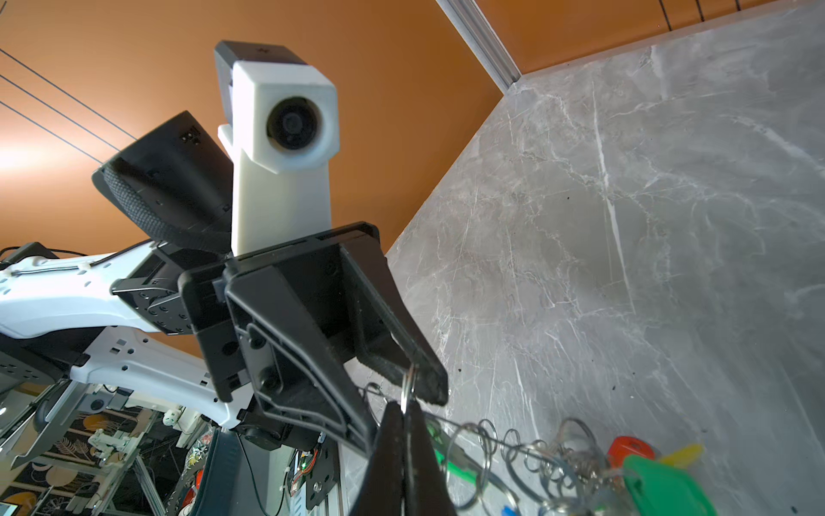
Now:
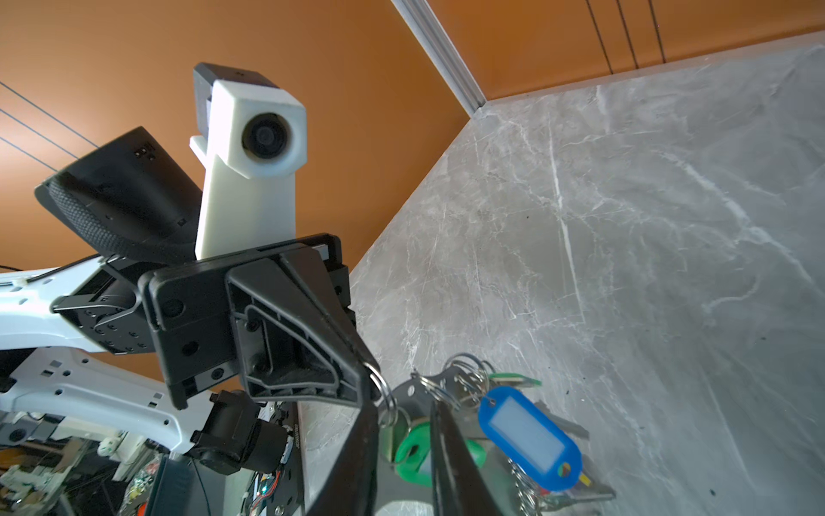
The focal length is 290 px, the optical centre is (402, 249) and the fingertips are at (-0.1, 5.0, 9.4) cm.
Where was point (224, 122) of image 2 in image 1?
[245, 113]
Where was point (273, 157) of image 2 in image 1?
[303, 147]
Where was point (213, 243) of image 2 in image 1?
[247, 238]
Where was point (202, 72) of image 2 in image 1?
[222, 52]
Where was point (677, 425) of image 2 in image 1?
[749, 430]
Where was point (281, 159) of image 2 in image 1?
[312, 148]
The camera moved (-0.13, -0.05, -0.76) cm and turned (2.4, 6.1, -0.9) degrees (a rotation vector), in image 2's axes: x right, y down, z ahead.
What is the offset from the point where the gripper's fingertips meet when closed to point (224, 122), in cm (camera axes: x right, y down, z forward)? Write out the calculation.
In image 1: (245, 113)
Lens distortion: small
Without the rotation = (245, 113) rotated by (-2.4, -6.1, 0.9) degrees = (208, 116)
Parallax in x = 208 - 224 = -16 px
Pixels from centre = 208 - 402 = -194 px
Depth = (focal length * move right - pixels from centre * move ahead) / parallax = (290 * (-0.13) - (-194) * (-0.76)) / (-16) = (-37.7 - 147.44) / (-16) = -185.14 / (-16) = 11.6 cm
Right of the camera: about -7.2 cm
Down from the camera: about -4.8 cm
Offset = (right, down, depth) - fingertips = (-7.2, -4.8, 11.6) - (-0.1, 5.0, 9.4) = (-7.1, -9.8, 2.2) cm
Is that point where the fingertips would close? no
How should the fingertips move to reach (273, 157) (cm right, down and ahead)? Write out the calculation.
In image 1: (303, 147)
Lens distortion: small
Without the rotation = (303, 147) rotated by (-2.4, -6.1, 0.9) degrees = (270, 155)
Parallax in x = 270 - 273 = -3 px, too small to triangulate
Depth by eye: about 12.9 cm
Right of the camera: about -5.8 cm
Down from the camera: about -3.8 cm
Offset = (right, down, depth) - fingertips = (-5.8, -3.8, 12.9) - (-0.1, 5.0, 9.4) = (-5.7, -8.8, 3.5) cm
Is that point where the fingertips would close? no
